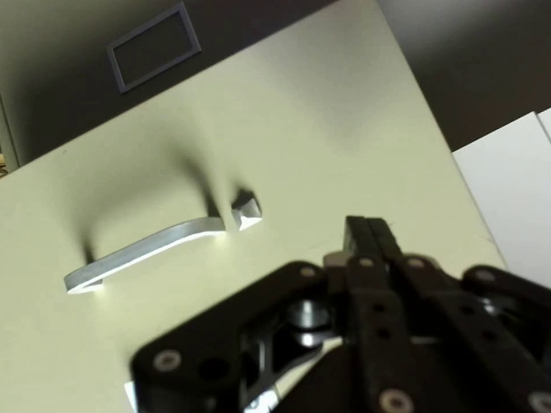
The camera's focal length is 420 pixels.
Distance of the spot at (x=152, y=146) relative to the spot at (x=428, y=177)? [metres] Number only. 0.160
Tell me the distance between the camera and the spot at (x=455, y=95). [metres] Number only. 1.106
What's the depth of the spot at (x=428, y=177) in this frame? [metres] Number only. 0.211
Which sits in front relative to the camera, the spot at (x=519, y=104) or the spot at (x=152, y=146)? spot at (x=152, y=146)
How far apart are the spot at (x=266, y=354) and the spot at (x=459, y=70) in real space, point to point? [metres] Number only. 1.178
